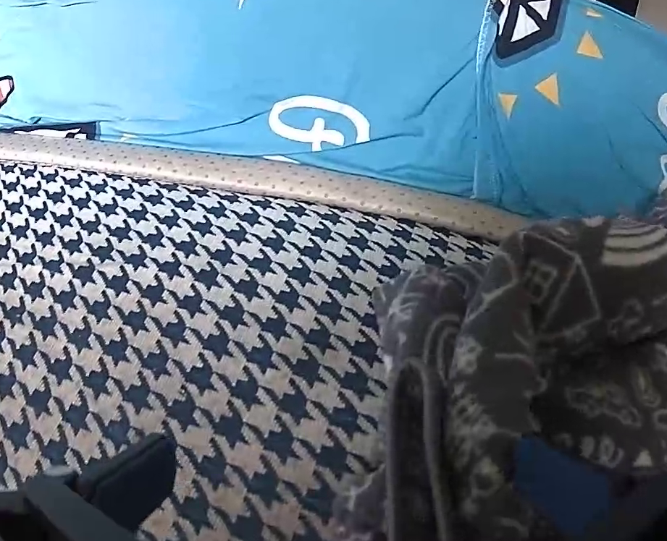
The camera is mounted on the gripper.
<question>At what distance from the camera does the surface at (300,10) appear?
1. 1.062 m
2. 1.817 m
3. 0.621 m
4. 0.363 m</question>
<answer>4</answer>
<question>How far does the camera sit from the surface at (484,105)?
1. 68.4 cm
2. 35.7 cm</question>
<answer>2</answer>
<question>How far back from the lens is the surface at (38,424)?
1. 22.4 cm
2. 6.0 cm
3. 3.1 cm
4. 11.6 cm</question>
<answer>1</answer>
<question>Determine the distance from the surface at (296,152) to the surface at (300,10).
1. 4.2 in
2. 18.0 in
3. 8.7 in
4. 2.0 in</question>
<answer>1</answer>
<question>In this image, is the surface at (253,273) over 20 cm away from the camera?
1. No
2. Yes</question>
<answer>2</answer>
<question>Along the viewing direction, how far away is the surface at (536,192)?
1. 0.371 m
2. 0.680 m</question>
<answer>1</answer>
